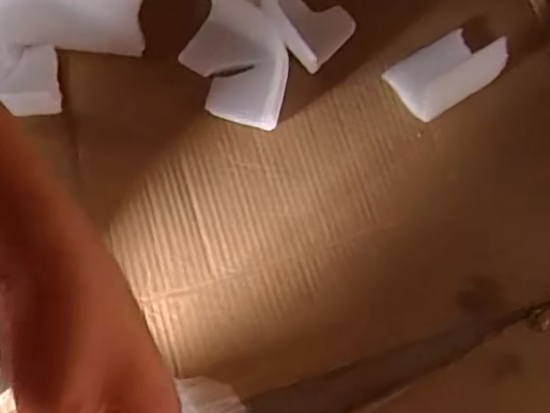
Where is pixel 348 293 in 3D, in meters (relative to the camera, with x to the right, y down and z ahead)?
(0.071, 0.084, 0.605)

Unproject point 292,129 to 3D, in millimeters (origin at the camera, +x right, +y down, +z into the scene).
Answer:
(18, -77, 626)

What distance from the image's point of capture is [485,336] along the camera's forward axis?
58.3cm

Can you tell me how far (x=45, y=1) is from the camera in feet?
1.950

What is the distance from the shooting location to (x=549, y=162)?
611 millimetres

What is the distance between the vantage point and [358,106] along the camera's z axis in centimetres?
62.9

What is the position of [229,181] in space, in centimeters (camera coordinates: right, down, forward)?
(-4.4, -2.5, 62.4)

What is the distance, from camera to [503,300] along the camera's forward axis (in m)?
0.586

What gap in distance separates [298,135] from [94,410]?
398mm

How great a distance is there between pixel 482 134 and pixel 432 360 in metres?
0.230

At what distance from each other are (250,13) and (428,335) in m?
0.349

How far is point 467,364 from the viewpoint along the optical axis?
1.978 feet

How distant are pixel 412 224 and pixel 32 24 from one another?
414 millimetres

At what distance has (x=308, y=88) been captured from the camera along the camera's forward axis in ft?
2.084

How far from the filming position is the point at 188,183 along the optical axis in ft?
2.064

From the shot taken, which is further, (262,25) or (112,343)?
(262,25)

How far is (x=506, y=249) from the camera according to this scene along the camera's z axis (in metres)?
0.599

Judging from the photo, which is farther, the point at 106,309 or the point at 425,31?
the point at 425,31

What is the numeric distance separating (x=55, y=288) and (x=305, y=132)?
39.3 centimetres

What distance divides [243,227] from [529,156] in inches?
11.63
